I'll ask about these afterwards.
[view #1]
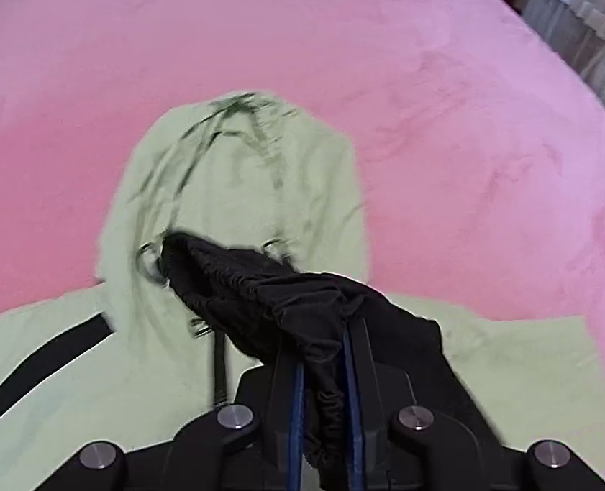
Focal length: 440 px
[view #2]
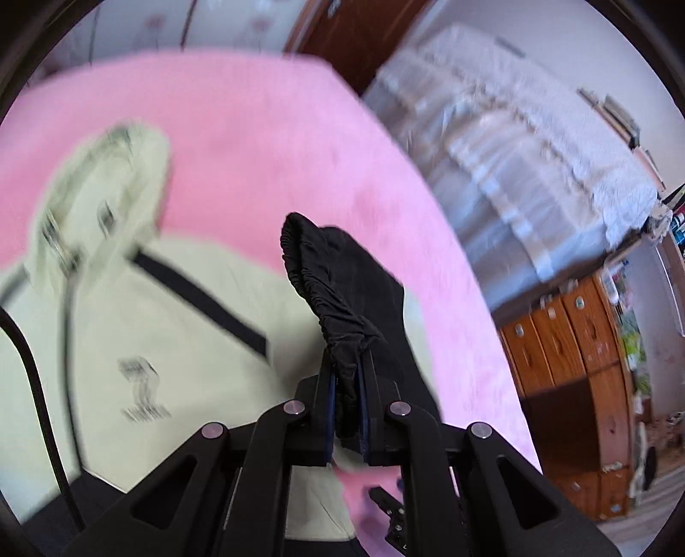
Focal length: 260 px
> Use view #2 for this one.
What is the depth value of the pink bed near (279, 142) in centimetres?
roughly 41.0 cm
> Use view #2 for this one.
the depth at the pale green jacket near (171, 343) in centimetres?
roughly 20.3 cm
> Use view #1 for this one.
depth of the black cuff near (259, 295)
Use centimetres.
roughly 12.2 cm
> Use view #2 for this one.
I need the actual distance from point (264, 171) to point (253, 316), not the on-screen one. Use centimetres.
roughly 23.3 cm
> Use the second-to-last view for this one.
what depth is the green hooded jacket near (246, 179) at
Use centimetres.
roughly 40.1 cm
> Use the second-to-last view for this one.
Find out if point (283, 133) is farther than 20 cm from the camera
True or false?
true
